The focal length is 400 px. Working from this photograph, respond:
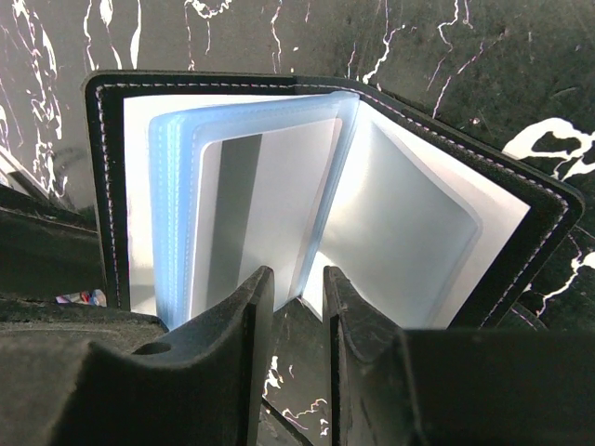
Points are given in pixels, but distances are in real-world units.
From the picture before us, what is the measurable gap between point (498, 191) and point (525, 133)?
17mm

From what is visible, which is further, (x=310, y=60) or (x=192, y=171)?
(x=310, y=60)

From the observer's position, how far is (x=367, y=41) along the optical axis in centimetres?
12.8

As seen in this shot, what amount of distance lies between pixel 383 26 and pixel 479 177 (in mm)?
55

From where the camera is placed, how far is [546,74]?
100 millimetres

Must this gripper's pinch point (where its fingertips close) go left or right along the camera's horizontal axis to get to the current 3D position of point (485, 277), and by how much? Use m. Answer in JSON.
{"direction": "right", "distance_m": 0.061}

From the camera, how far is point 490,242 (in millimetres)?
121

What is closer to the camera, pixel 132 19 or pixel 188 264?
pixel 188 264

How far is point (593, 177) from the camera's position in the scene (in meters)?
0.101

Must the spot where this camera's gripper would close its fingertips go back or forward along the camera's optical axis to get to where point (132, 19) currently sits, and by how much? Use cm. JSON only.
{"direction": "forward", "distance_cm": 5.3}

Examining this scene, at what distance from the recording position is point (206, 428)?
64mm

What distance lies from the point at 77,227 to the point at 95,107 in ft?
0.162

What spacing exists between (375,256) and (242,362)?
77 mm

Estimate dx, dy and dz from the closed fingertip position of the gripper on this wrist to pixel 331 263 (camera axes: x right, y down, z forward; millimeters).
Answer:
(15, -2, 23)

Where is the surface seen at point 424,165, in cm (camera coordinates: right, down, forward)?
(4.0, -1.8, 12.7)

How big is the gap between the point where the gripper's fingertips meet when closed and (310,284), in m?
0.039

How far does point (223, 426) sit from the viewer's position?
7.4 centimetres

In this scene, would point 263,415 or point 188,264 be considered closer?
point 188,264

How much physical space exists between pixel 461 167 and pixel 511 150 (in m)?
0.014

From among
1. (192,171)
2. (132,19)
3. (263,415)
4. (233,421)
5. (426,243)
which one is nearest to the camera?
(233,421)

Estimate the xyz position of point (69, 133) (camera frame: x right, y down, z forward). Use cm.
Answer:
(-16.5, -6.5, 29.9)

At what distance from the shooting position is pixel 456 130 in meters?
0.118

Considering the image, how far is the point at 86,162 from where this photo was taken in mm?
295

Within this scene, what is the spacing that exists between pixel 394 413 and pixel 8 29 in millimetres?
376

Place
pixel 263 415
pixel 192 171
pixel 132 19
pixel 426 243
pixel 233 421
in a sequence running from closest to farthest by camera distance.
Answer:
pixel 233 421
pixel 192 171
pixel 426 243
pixel 132 19
pixel 263 415

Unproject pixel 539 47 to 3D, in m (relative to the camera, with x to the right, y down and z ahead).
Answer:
(0.061, -0.044, 0.099)

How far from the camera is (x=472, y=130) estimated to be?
0.116 m
